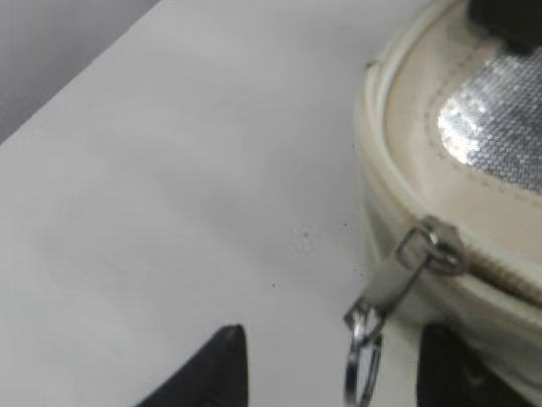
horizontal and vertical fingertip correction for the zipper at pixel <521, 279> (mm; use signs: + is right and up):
(32, 36)
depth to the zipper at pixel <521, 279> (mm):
85
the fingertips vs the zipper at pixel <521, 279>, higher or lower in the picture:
lower
